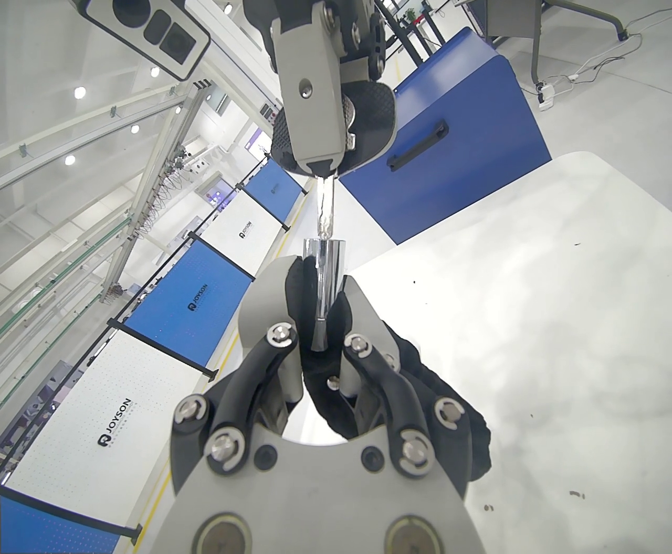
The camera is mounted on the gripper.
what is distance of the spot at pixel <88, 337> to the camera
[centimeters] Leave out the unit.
403.1
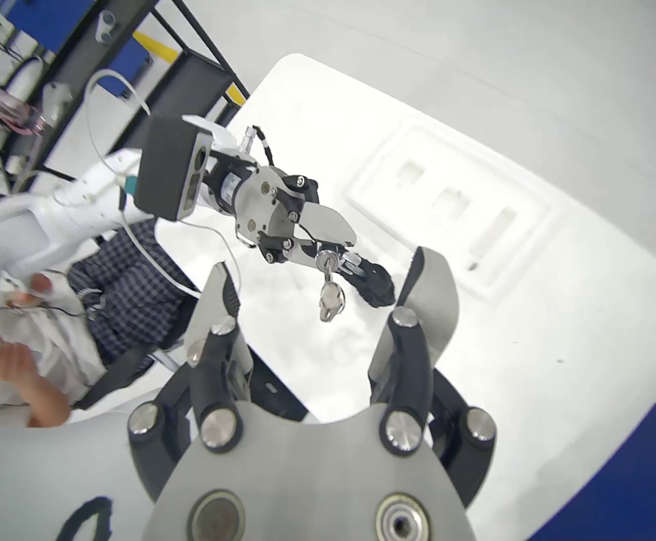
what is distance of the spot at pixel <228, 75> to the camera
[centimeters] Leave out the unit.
87.4
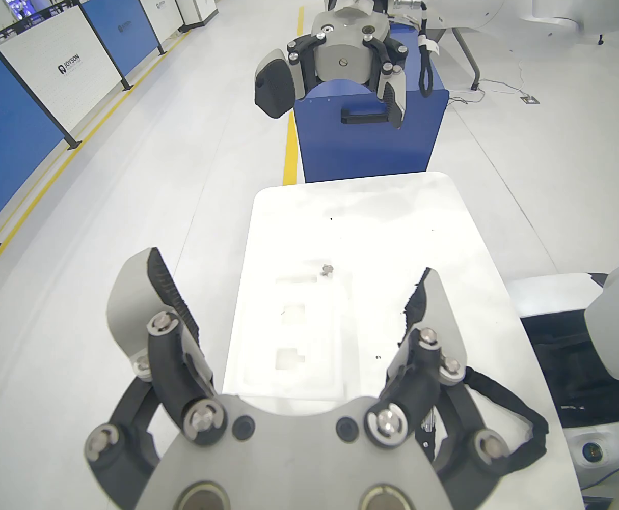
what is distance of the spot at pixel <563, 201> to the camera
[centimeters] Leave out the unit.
137.7
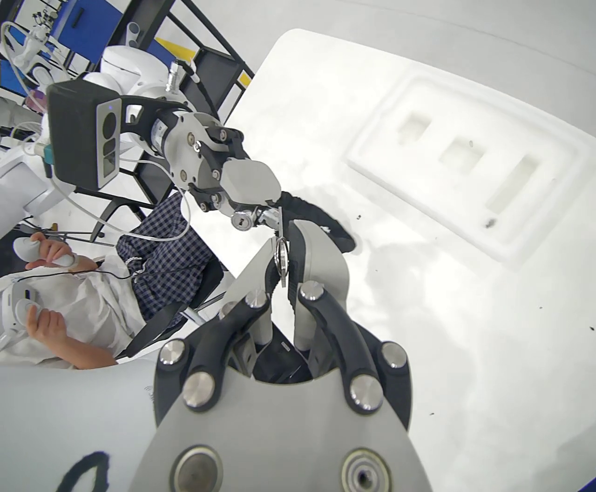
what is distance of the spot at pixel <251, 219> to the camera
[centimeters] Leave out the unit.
18.8
